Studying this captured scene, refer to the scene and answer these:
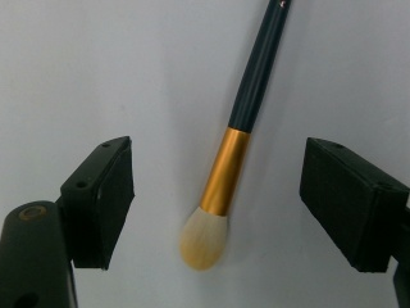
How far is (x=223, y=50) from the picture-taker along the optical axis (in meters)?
0.146

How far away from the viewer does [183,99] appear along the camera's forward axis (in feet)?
0.497

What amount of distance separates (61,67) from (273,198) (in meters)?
0.141

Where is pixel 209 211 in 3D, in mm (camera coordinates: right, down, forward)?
(2, 31, 150)

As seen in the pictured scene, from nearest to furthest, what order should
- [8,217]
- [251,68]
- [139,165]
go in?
[8,217], [251,68], [139,165]

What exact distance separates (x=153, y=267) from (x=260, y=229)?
0.230 feet

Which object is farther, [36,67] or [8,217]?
[36,67]

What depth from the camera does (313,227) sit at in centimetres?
15.8

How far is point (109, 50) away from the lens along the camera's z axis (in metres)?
0.150

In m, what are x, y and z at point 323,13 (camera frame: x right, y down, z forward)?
(0.058, -0.069, 0.139)

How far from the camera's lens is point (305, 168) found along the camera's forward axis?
4.48 inches

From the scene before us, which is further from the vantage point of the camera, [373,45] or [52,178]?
[52,178]

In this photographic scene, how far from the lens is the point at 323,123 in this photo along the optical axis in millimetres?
149

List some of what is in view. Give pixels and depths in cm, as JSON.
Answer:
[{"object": "brush", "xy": [235, 168], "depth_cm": 14.7}]

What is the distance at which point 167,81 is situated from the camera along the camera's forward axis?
0.494 ft

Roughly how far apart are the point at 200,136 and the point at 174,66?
40 millimetres

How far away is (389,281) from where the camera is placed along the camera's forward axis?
0.526ft

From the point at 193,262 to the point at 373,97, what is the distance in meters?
0.127
